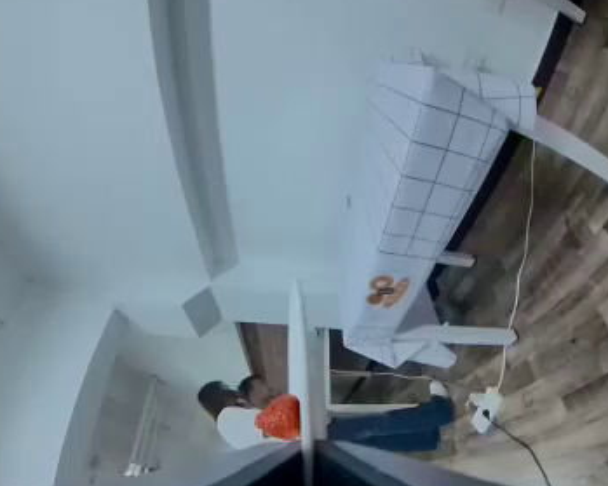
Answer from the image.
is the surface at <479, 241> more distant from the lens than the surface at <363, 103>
Yes.
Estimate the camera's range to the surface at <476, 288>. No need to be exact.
Approximately 47 inches.
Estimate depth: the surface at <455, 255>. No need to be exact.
Approximately 50 inches.
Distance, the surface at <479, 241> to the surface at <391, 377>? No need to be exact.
Approximately 59 inches.
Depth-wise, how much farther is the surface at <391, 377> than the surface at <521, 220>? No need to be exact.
Approximately 44 inches.
